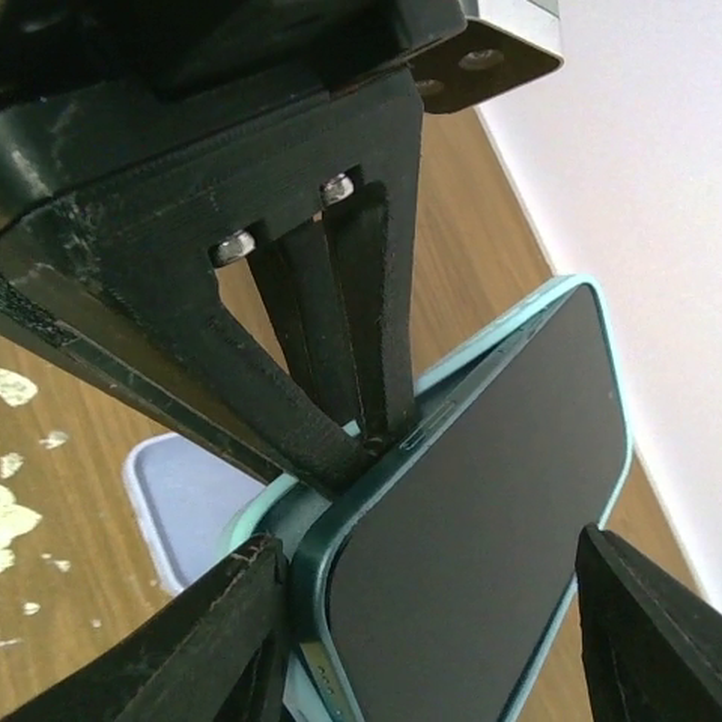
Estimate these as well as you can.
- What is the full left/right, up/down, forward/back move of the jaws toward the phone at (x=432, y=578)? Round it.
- 0 centimeters to the left, then 1 centimeter down, then 1 centimeter forward
